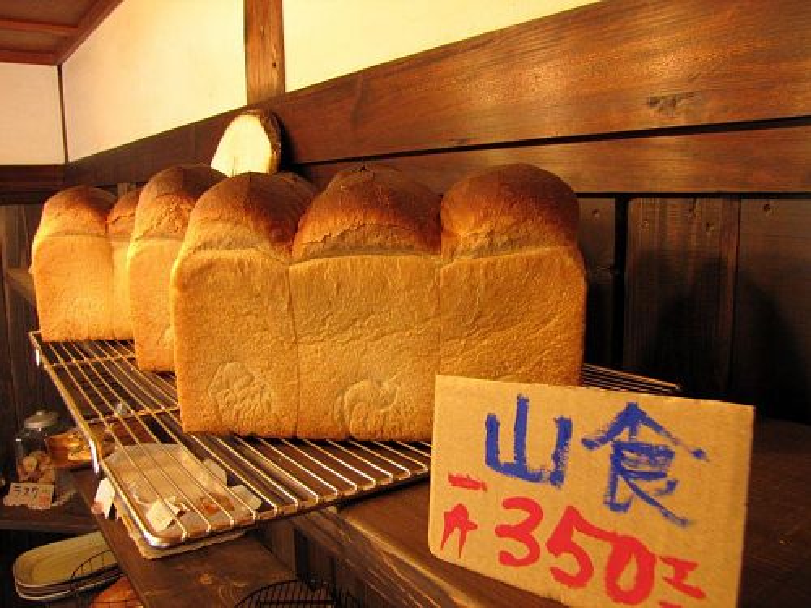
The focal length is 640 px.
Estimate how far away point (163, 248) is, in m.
1.095
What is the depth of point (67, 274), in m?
1.372
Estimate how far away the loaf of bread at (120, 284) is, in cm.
136.5
